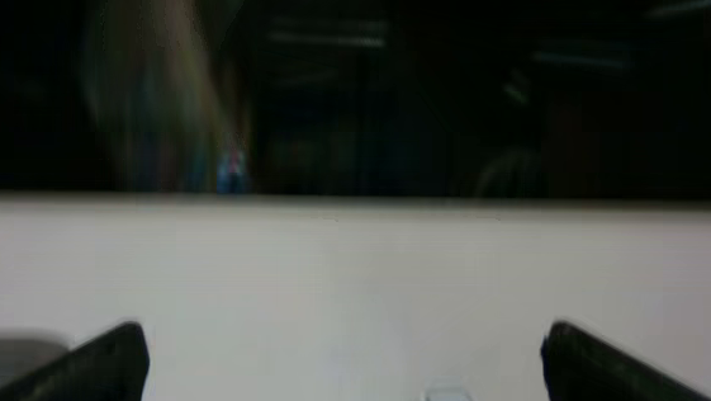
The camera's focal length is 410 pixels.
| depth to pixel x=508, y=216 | 700 millimeters |
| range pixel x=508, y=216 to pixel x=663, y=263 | 311 millimeters |
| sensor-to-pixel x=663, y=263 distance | 750 millimeters |
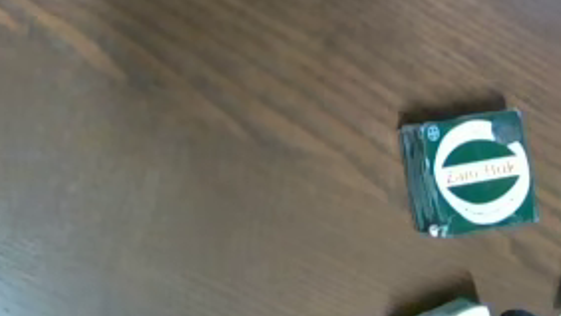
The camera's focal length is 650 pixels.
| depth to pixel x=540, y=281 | 409 millimeters |
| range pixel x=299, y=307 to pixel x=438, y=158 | 110 millimeters |
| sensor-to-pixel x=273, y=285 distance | 359 millimeters |
